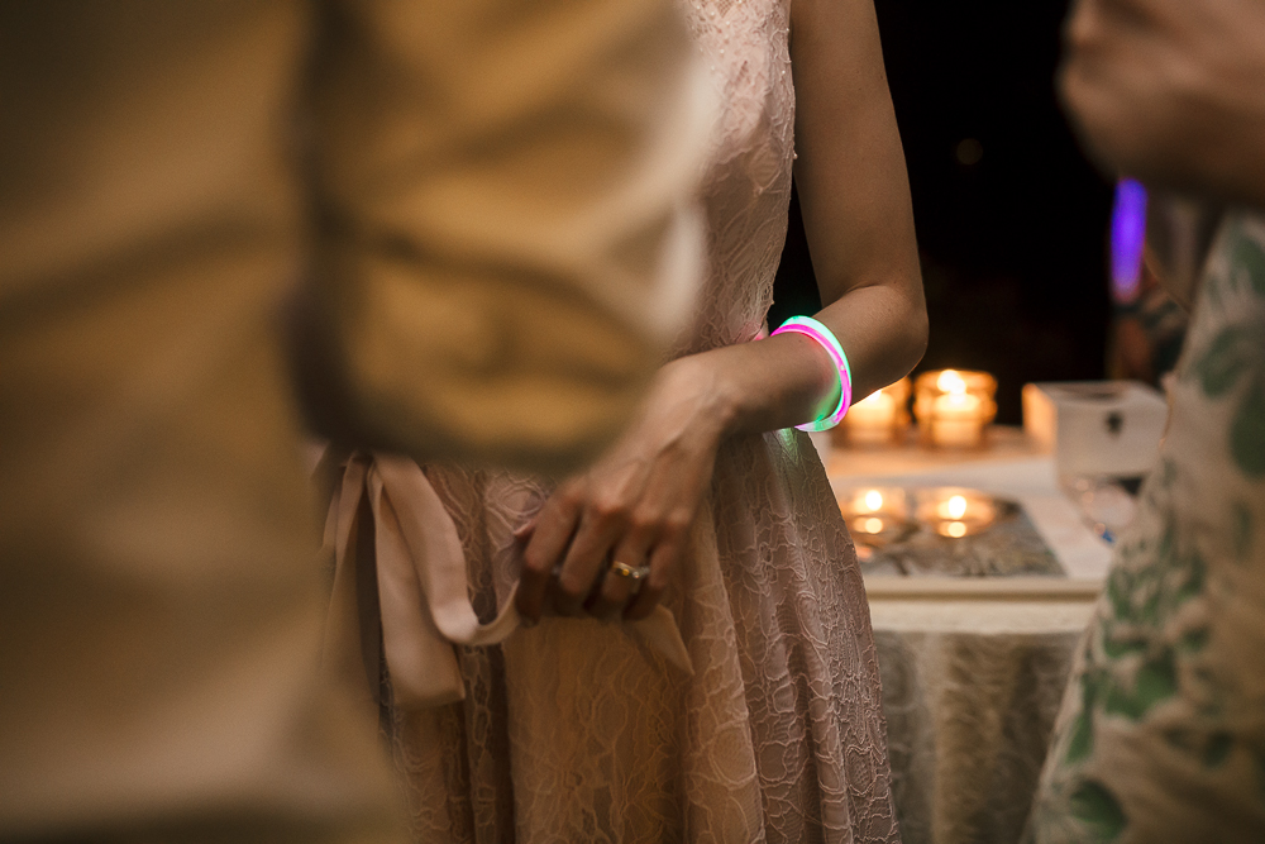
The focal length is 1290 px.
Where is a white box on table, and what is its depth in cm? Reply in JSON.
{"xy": [1096, 425], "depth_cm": 154.5}
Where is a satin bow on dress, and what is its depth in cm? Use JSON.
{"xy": [416, 589], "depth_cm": 71.0}
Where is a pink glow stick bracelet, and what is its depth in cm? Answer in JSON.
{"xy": [834, 356], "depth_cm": 76.5}
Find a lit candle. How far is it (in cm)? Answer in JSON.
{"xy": [955, 408], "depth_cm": 171.1}
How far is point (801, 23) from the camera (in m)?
0.780
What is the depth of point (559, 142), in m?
0.376
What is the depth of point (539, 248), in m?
0.374
